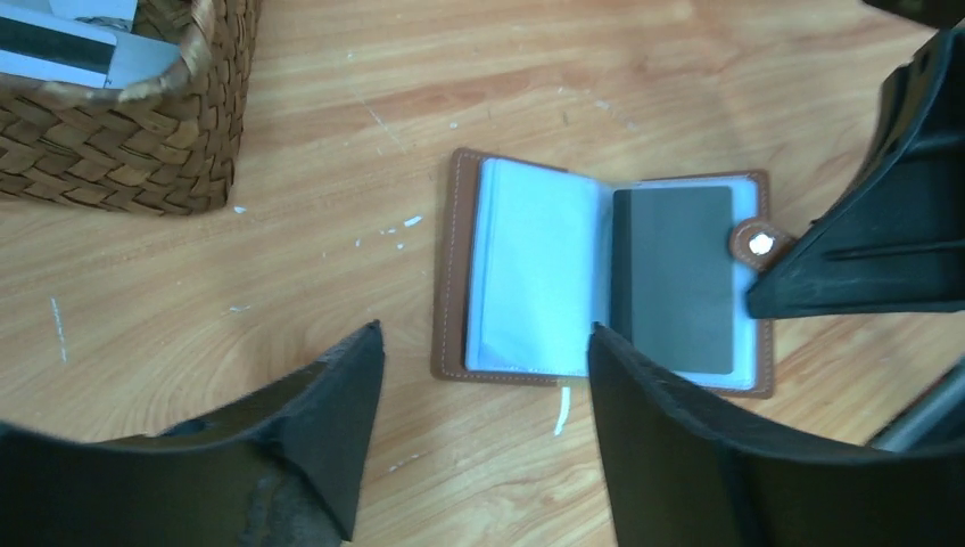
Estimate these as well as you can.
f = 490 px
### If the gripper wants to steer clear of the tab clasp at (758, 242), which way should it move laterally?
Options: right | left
left

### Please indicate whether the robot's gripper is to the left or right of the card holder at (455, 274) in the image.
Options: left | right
right

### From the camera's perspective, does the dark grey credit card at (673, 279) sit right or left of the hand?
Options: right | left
right

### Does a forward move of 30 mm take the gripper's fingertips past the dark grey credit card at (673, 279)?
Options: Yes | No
No

